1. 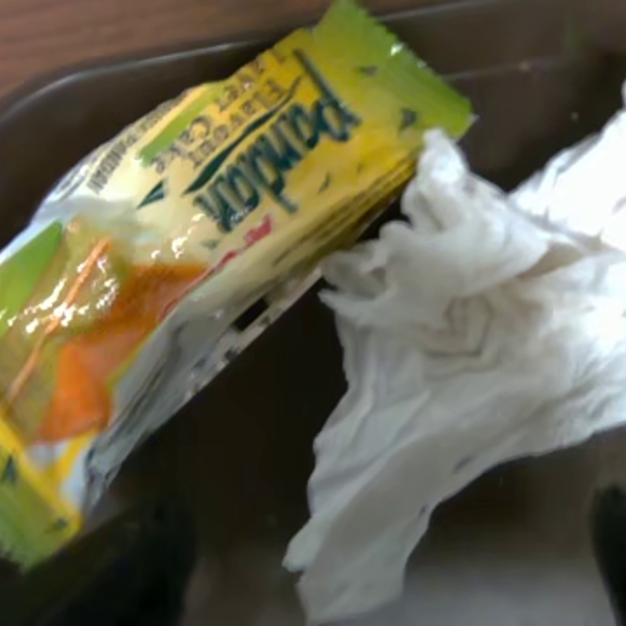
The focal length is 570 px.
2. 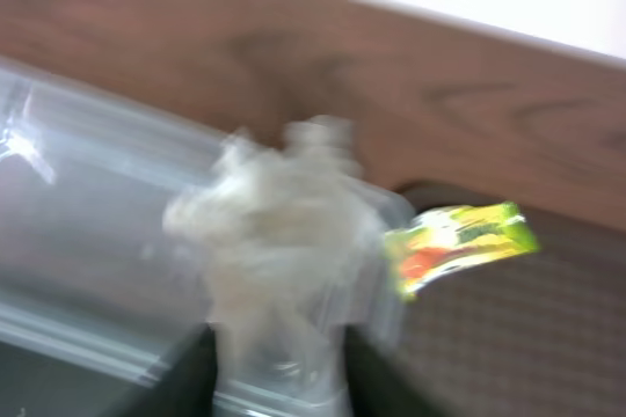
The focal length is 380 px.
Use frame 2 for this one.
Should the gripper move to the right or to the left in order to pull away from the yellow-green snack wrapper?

Left

